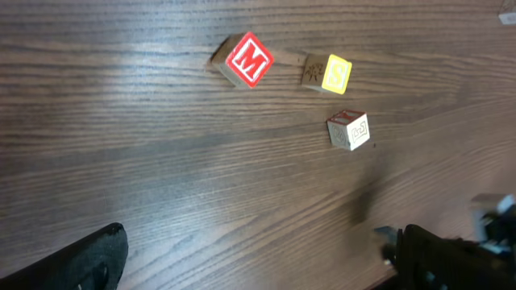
**Question:** In the gripper frame, what is the left/right and up/down move toward the block @ (326,73), in millimeters?
**Answer:** right 60 millimeters, then up 28 millimeters

**Question:** Would a 100 millimeters advance of the TCP along its approach vector fall short of the block @ (326,73)?
**Answer:** yes

